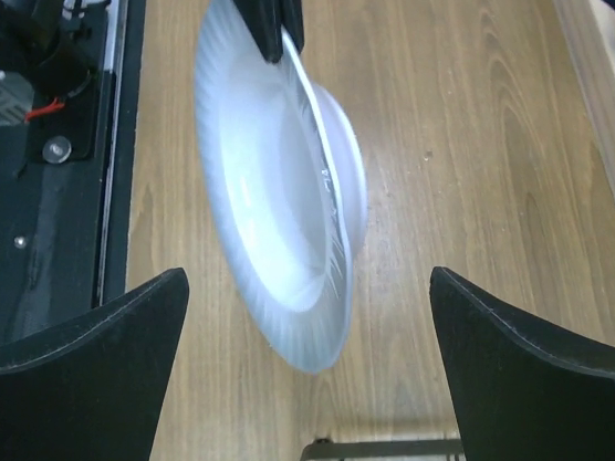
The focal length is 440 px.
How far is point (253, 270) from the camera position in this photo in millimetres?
286

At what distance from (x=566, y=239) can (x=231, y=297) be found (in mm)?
319

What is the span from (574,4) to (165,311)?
50.5 cm

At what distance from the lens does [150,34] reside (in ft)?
1.64

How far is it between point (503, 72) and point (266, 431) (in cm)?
42.6

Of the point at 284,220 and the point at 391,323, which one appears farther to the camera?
the point at 391,323

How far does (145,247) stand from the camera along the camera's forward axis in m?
0.43

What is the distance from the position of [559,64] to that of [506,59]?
0.183ft

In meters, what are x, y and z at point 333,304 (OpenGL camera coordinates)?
(0.012, -0.033, -0.193)

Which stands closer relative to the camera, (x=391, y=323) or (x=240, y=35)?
(x=240, y=35)

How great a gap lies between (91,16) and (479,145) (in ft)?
1.51

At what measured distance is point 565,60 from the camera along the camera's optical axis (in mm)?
445

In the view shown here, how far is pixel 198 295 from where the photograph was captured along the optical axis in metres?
0.41

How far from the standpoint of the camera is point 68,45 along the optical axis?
1.422ft

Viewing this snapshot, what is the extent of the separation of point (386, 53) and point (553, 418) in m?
0.46

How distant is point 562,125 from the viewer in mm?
426

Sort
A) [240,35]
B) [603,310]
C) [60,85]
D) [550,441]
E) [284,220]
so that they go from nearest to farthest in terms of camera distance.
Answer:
[550,441] < [240,35] < [284,220] < [603,310] < [60,85]

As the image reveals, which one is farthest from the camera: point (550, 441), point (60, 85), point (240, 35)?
point (60, 85)

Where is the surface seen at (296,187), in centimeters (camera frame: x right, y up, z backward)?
(-0.6, 2.4, -24.6)

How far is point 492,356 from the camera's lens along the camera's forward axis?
0.306ft

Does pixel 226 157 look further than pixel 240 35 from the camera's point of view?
Yes

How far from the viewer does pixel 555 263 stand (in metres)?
0.39

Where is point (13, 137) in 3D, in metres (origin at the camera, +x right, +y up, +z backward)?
(-0.317, 0.100, -0.475)
